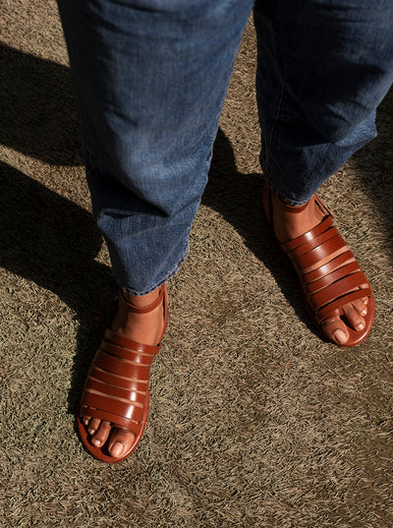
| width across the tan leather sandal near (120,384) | 7.7 cm |
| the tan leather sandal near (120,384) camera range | 95.2 cm |
